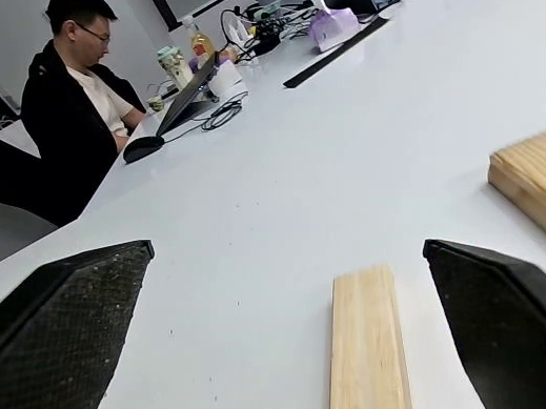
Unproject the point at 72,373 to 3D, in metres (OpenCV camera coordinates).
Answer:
(-0.040, 0.033, 0.061)

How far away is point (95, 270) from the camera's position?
0.072m

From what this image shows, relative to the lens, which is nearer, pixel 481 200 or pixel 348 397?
pixel 348 397

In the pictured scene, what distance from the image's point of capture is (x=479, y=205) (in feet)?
0.720

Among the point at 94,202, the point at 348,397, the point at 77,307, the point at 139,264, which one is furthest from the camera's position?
the point at 94,202

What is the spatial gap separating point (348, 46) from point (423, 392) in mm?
730

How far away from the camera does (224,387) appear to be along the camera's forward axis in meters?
0.198

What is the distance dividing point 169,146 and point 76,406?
0.754 meters

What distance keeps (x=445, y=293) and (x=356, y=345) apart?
0.301 feet

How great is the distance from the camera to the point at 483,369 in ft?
0.223

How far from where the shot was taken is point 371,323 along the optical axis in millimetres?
167

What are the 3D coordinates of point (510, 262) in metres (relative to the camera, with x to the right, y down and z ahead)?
(0.051, 0.013, 0.068)

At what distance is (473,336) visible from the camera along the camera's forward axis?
0.071 meters

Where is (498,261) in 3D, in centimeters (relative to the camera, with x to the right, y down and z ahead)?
(4.9, 1.2, 6.8)

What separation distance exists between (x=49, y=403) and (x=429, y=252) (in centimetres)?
9.8

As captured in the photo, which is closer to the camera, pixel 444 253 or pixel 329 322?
pixel 444 253

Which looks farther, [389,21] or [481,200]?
[389,21]

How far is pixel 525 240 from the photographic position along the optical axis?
0.183 metres

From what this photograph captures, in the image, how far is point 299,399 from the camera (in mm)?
168

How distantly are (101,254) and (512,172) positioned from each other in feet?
0.741

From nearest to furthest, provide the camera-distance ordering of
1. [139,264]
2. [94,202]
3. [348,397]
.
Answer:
[139,264] → [348,397] → [94,202]

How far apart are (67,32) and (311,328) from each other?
128.3 centimetres

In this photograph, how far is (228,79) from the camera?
91.2 centimetres
